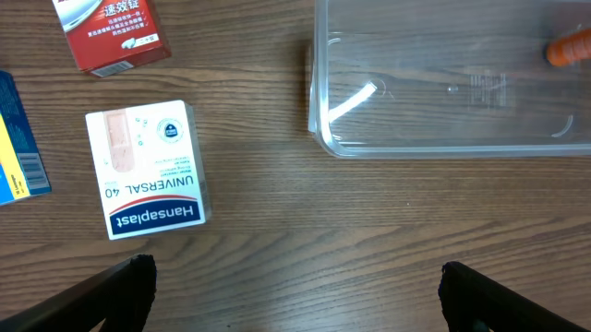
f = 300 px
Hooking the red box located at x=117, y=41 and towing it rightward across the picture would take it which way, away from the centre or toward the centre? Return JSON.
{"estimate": "toward the centre"}
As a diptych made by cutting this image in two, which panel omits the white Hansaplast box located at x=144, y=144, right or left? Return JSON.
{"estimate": "right"}
